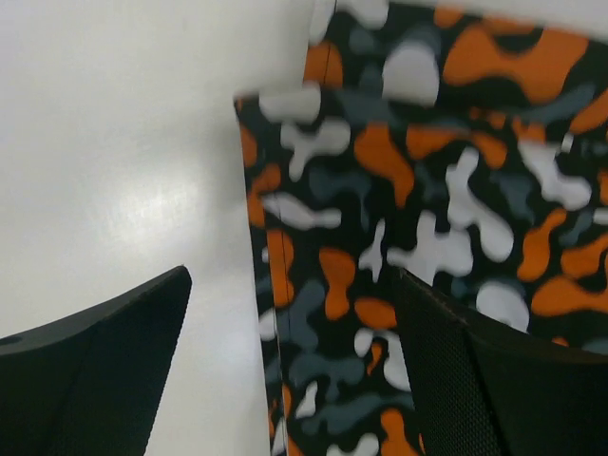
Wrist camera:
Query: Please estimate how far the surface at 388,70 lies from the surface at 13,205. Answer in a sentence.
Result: The estimated distance from the surface at 13,205 to the surface at 388,70 is 22 centimetres.
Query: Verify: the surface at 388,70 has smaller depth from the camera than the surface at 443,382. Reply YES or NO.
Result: NO
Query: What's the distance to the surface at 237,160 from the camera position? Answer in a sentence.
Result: The scene depth at the surface at 237,160 is 21 centimetres.
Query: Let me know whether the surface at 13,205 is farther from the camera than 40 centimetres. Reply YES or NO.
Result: NO
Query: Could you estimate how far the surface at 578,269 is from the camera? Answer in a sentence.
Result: The surface at 578,269 is at a depth of 22 centimetres.
